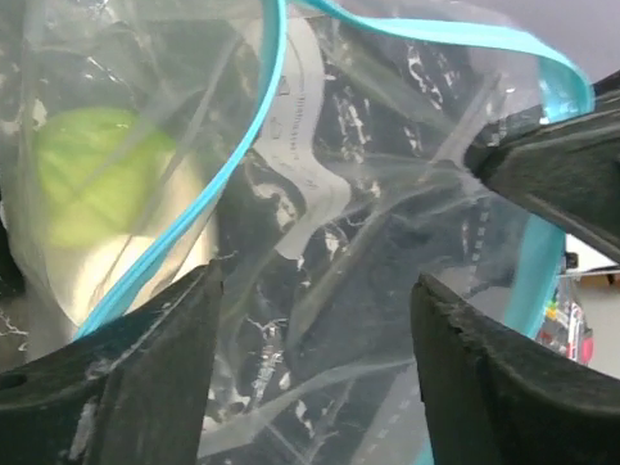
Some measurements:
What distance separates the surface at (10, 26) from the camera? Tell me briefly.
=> About 20.3 centimetres from the camera.
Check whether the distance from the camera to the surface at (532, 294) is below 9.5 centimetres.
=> no
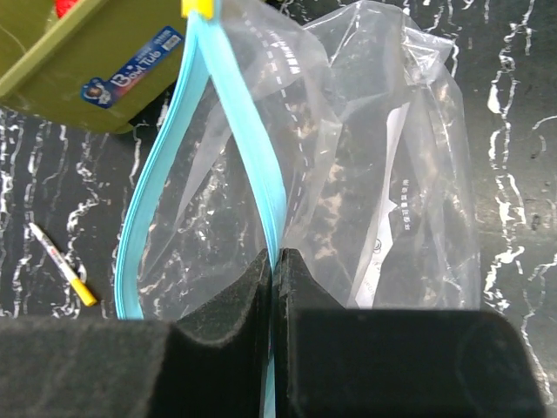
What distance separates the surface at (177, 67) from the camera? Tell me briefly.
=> About 43.0 centimetres from the camera.
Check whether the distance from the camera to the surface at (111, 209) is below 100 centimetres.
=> yes
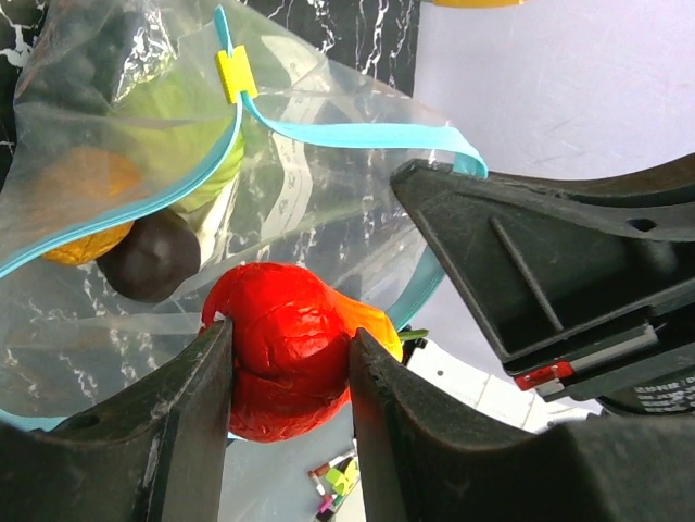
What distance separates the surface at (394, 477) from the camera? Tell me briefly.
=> About 7.6 centimetres from the camera.
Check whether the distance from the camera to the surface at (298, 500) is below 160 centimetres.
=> yes
